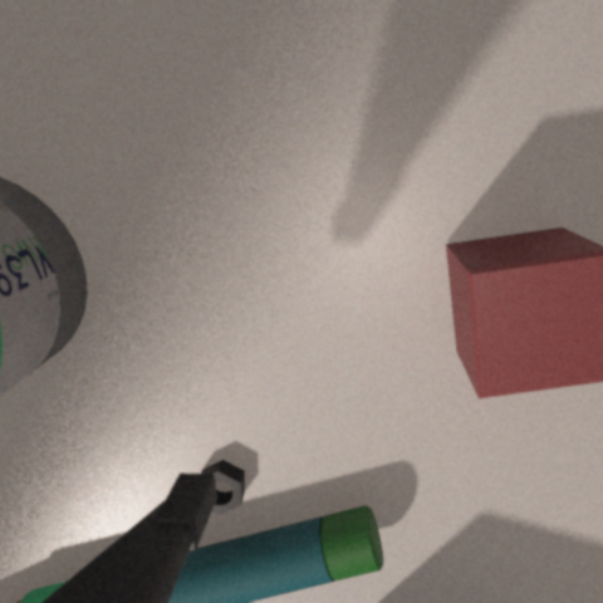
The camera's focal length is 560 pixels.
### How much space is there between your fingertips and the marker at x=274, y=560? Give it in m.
0.066

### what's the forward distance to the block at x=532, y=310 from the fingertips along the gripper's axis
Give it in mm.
17

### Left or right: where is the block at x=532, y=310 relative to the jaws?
right

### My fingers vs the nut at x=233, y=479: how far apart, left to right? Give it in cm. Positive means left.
+5.2

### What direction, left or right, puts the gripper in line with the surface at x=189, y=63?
left

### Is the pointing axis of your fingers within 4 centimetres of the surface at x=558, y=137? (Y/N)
N

